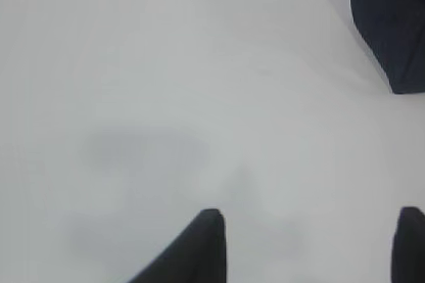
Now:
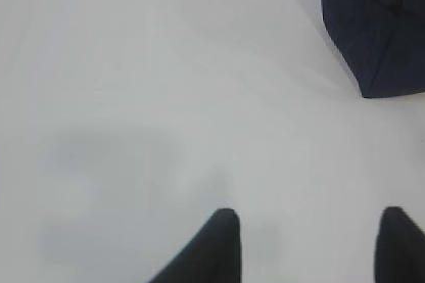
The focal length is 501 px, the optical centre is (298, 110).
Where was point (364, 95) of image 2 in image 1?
[394, 91]
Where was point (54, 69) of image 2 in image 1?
[89, 66]
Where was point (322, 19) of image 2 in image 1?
[351, 16]
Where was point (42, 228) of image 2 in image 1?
[77, 219]
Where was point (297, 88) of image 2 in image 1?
[326, 84]
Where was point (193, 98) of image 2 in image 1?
[223, 94]
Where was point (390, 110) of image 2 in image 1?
[420, 106]
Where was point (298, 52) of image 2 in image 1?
[327, 48]
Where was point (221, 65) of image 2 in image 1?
[250, 62]
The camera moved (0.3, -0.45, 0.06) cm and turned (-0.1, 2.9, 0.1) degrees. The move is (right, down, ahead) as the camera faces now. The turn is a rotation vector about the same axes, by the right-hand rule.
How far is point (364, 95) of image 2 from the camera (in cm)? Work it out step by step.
Match in image 1: (394, 91)
Lens distortion: small
With the camera's turn undone = (394, 91) rotated by (0.1, -2.9, -0.1) degrees = (368, 90)
Disparity in y = 90 − 95 = -5 px, too small to triangulate
Depth by eye ≈ 43.4 cm
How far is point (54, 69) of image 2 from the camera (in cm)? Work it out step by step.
Match in image 1: (89, 66)
Lens distortion: small
With the camera's turn undone = (89, 66) rotated by (0.1, -2.9, -0.1) degrees = (58, 64)
Disparity in y = 64 − 69 = -5 px, too small to triangulate
Depth by eye ≈ 47.2 cm
